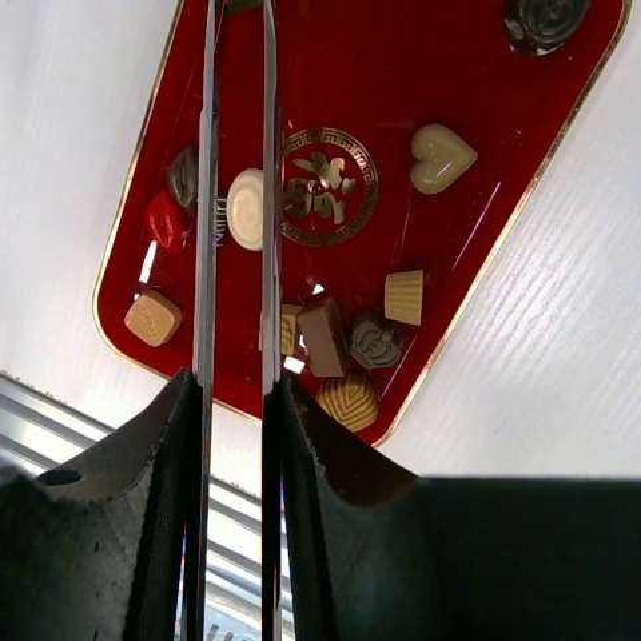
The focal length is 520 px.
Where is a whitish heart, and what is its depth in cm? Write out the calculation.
Location: (440, 155)
Edges: (413, 137), (455, 179)
Span in the image = sqrt((455 - 413)^2 + (179 - 137)^2) = 59 px
Real span: about 2.6 cm
Depth = focal length * real span / span in the image = 520 * 2.6 / 59 = 22.9 cm
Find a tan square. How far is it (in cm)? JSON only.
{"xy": [152, 318], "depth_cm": 27.7}
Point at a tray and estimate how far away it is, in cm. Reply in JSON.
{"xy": [378, 80], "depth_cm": 22.7}
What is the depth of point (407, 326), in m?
0.249
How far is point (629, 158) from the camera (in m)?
0.216
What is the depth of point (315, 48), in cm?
22.9
